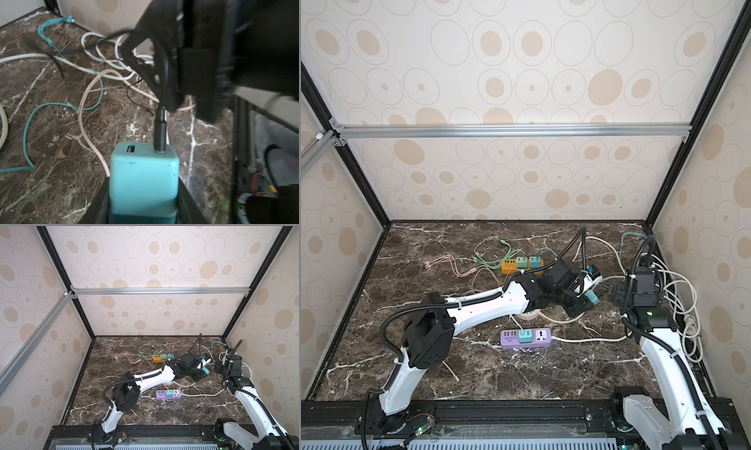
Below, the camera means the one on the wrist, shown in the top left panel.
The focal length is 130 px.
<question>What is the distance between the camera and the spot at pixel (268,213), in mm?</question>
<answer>238 mm</answer>
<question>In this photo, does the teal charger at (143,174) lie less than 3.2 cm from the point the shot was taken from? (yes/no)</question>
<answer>No</answer>
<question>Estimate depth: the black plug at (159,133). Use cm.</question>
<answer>7.9 cm</answer>
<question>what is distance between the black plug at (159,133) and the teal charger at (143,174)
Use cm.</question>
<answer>2.4 cm</answer>
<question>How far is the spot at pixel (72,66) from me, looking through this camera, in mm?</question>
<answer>327 mm</answer>
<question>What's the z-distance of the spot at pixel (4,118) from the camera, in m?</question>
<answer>0.228 m</answer>
